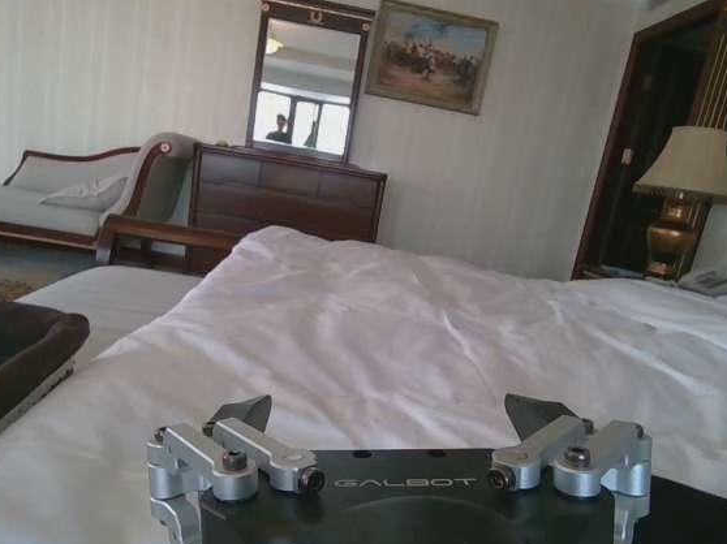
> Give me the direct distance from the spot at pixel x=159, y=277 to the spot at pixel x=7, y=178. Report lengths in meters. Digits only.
2.5
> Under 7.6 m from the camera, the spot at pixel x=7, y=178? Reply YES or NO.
YES
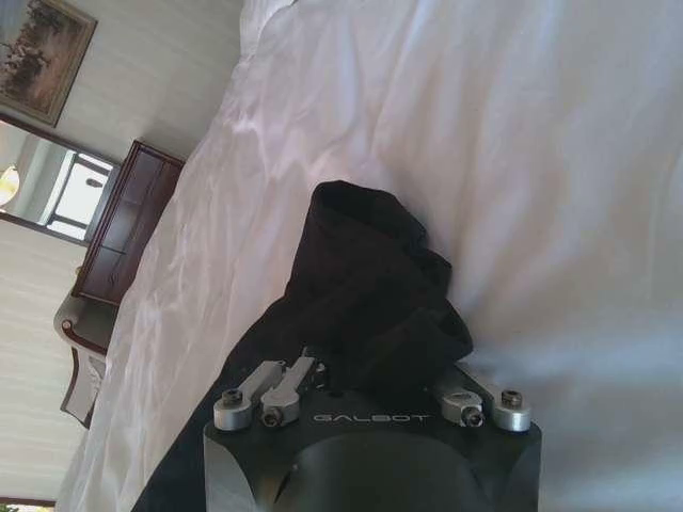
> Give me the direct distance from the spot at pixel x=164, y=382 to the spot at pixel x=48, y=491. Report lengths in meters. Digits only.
4.2
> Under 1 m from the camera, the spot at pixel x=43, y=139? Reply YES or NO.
NO
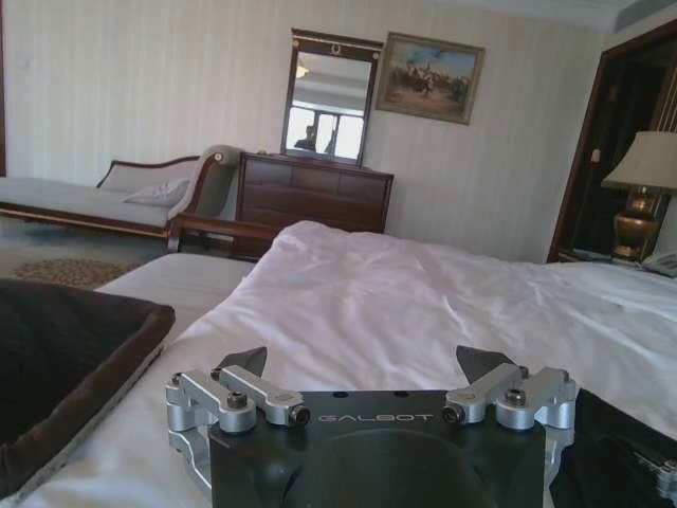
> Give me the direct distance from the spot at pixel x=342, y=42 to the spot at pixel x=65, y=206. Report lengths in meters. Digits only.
2.4
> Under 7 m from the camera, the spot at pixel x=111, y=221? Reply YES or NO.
YES
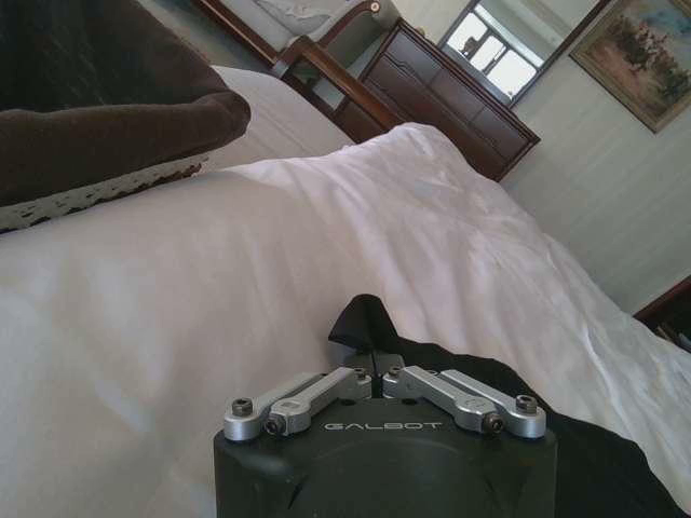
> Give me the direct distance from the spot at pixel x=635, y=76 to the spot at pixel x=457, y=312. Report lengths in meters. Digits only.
3.2
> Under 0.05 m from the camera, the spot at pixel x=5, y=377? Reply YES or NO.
NO
